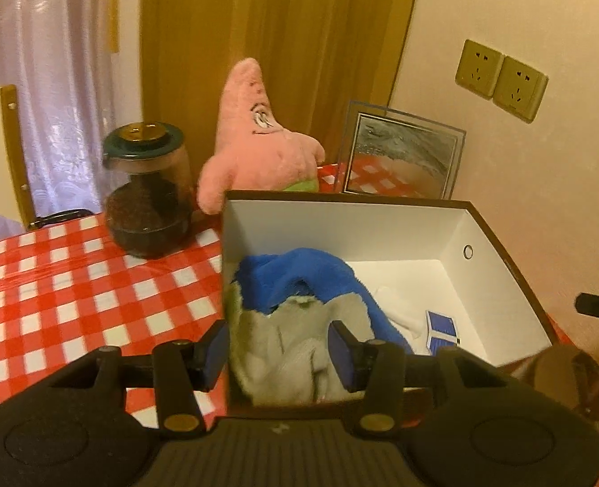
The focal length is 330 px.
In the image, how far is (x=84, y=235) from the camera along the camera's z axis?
0.43m

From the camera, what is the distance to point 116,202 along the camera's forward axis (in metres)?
0.36

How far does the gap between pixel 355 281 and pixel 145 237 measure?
0.871 ft

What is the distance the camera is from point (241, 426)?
58 millimetres

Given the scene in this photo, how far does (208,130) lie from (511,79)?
51.5cm

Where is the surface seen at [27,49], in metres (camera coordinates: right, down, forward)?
(-0.949, -0.699, 0.728)

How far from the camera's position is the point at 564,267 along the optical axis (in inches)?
17.09

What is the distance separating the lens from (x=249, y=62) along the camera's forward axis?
432mm

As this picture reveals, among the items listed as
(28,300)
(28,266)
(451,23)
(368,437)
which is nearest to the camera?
(368,437)

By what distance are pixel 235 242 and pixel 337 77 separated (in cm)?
36.9

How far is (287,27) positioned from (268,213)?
12.10 inches

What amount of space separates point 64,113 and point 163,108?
0.92 m

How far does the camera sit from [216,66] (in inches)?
16.99

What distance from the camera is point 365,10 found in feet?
1.60

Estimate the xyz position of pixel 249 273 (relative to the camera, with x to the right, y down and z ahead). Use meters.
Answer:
(-0.063, 0.038, 0.422)

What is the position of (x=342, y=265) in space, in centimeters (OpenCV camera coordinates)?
(5.1, 2.6, 39.1)

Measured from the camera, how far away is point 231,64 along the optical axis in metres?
0.44

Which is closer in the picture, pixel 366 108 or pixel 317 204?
pixel 317 204

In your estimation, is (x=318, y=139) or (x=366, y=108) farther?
(x=318, y=139)

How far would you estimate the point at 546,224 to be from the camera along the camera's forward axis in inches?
17.75

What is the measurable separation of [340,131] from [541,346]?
53.6cm

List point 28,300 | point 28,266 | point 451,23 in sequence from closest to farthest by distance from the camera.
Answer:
point 28,300, point 28,266, point 451,23
